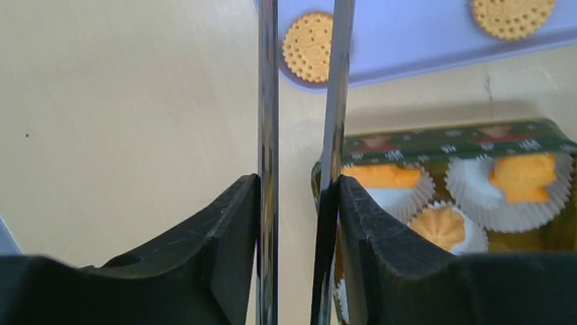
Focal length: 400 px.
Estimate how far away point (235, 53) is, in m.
0.31
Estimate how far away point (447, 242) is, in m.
0.31
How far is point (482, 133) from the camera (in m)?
0.27
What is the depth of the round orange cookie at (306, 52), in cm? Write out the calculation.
True size ≈ 4.6 cm
Edges: (304, 79), (309, 14)
Size in pixels = √((309 − 304)² + (79 − 14)²) = 65 px
Depth = focal length × true size ÷ size in pixels = 400 × 4.6 ÷ 65 = 28.3 cm
